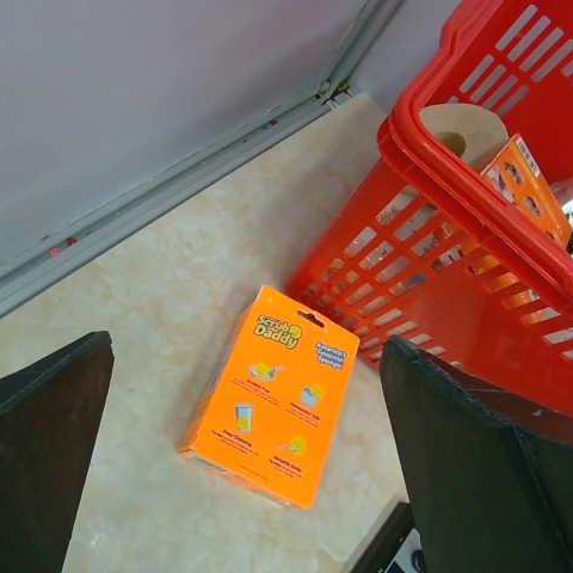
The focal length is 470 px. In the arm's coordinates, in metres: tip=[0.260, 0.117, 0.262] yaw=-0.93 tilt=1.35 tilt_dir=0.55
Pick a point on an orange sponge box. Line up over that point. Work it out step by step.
Orange sponge box: pixel (262, 429)
Where the gripper would land: (127, 444)
Offset right in the image ~ 0.093 m
Offset up in the image ~ 0.012 m
Image right, in the arm's axes = (cos(yaw), sin(yaw)) = (cos(-0.93), sin(-0.93)) = (0.598, -0.802)
Image up, in the arm's axes = (-sin(yaw), cos(yaw)) = (0.802, 0.598)
Move = offset right * image right + offset up * image up = 0.093 * (0.598, -0.802) + 0.012 * (0.802, 0.598) = (0.065, -0.067) m
Target = tip + move = (0.260, 0.117) + (0.065, -0.067) = (0.325, 0.050) m
Distance to move = sqrt(0.065**2 + (-0.067)**2) = 0.093 m
Lined up already (within 0.02 m)? 0.093 >= 0.02, so no
